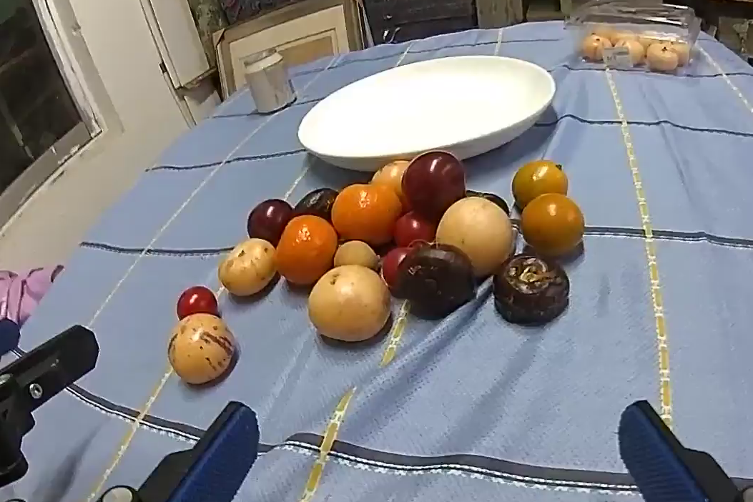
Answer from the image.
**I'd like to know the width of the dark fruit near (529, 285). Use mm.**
41 mm.

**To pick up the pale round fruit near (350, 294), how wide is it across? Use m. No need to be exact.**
0.05 m.

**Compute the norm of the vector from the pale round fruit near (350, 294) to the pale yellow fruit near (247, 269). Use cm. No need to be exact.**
10 cm.

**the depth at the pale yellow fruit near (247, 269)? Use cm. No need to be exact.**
28 cm.

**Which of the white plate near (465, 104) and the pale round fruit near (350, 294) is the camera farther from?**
The white plate.

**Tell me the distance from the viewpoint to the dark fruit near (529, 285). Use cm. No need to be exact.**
23 cm.

